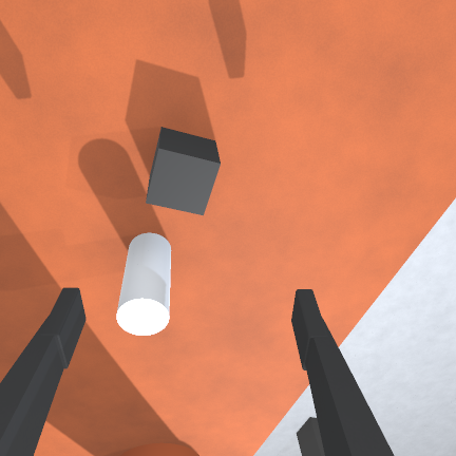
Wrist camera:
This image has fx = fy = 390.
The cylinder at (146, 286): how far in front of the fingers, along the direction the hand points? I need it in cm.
Something like 2.6 cm.
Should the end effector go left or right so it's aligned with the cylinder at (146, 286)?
It's left for the cylinder at (146, 286).
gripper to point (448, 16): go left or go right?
Looks like right.
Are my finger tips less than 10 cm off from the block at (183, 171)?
Yes.
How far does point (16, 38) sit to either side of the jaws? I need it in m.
Should be 0.081 m to the left.
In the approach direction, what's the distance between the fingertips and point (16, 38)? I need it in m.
About 0.070 m along the axis.
